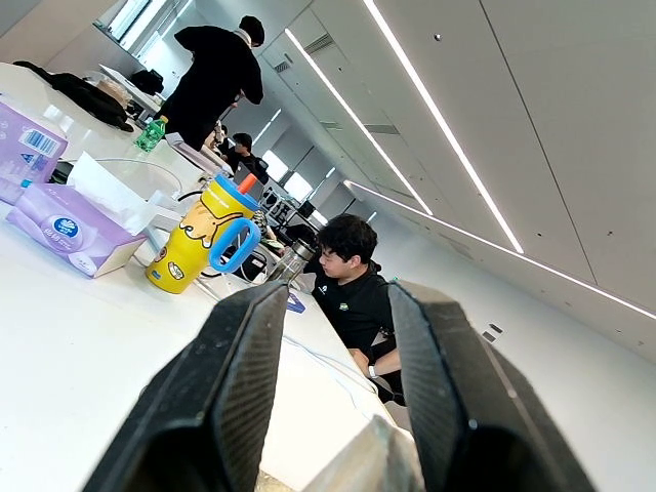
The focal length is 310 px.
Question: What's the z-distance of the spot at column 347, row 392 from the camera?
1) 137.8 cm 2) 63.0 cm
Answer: 2)

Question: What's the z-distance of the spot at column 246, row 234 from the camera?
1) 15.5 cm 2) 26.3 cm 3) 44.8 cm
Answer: 3)

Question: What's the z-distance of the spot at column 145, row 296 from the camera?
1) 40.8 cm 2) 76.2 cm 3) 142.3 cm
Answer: 1)

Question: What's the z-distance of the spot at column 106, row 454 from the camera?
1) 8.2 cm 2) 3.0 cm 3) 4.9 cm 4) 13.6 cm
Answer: 3)

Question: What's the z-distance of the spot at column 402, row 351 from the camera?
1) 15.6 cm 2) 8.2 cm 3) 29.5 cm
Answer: 2)

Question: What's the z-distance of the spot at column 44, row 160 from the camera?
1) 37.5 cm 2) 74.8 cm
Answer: 1)

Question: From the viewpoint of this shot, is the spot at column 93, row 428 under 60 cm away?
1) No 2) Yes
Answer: 2)

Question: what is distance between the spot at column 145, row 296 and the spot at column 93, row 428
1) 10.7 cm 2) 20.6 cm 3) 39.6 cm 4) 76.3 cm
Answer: 2)

